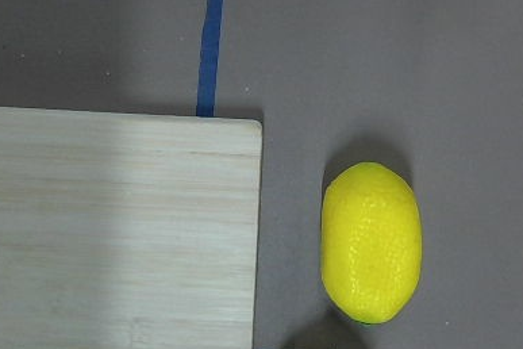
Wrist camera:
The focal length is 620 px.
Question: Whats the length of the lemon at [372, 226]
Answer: Maybe 8.1 centimeters.

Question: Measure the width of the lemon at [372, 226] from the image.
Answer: 5.0 centimeters wide.

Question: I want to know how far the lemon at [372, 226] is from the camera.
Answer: Close to 31.4 centimeters.

